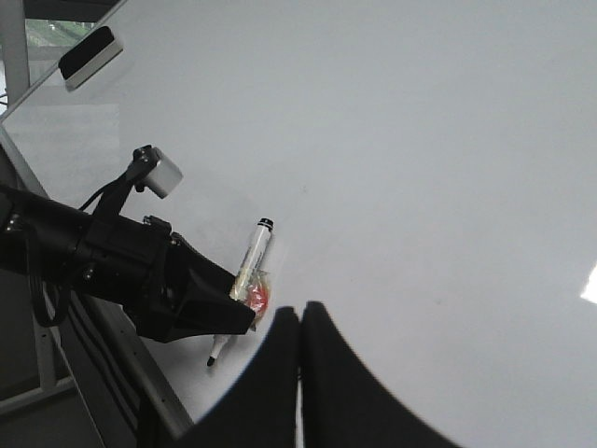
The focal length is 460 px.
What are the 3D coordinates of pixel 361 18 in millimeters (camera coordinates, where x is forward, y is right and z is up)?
(537, 69, 229)

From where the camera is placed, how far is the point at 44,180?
671 mm

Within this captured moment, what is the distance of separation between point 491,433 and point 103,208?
296 millimetres

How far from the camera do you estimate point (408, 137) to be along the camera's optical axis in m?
0.427

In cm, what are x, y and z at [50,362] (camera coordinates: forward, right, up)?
(119.1, -65.0, -38.3)

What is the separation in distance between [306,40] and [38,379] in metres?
1.177

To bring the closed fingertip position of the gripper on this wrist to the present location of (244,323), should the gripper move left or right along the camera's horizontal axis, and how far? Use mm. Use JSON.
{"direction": "left", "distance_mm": 45}

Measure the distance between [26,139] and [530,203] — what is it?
756mm

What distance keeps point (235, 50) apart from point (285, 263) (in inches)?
13.48

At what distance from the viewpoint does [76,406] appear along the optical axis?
127.6cm

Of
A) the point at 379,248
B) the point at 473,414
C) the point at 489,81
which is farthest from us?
the point at 489,81

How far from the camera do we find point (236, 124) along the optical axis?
547 mm

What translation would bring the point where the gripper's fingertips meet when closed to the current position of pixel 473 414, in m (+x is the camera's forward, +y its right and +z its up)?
(0.180, 0.110, -0.098)

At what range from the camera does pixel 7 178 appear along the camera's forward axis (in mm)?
740

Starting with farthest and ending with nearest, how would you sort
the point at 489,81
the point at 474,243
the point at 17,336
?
the point at 17,336 → the point at 489,81 → the point at 474,243

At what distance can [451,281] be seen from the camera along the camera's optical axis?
0.345 meters

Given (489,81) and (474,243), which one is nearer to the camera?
(474,243)

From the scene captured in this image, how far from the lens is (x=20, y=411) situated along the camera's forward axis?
4.065ft

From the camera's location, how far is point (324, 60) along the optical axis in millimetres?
531

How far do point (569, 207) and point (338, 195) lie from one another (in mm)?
187

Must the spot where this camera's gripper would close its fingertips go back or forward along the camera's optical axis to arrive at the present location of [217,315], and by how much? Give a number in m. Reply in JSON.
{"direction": "forward", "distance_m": 0.221}

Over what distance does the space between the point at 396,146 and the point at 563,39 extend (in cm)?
16.7

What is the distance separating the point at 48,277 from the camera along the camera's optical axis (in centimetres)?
30.7

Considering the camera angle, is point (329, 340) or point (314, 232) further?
point (314, 232)

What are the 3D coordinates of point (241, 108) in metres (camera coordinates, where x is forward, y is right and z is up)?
(0.557, -0.075, 0.129)

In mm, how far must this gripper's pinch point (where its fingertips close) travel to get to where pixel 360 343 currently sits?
249

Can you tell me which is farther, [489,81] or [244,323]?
[489,81]
